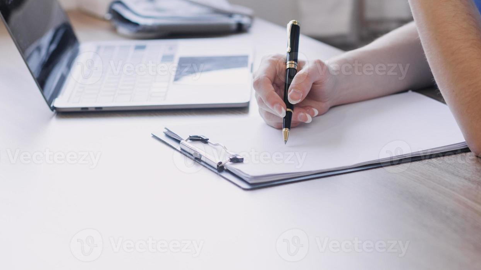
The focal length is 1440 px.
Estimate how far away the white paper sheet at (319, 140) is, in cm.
141.7
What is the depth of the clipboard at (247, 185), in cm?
137.3
